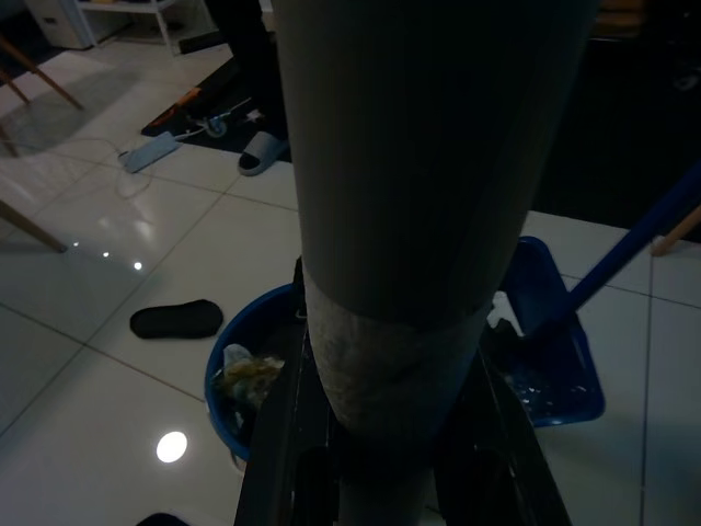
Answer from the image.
depth reading for point (528, 441) ... 6.6 centimetres.
distant one of point (646, 467), the grey broom handle at (405, 218) ... Point (646, 467).
d(point (81, 343), the grey broom handle at (405, 218)) ... 116.4 centimetres.
farther from lens, point (200, 329) or point (332, 377) ... Point (200, 329).
point (548, 61) z distance from camera ... 4.6 centimetres.
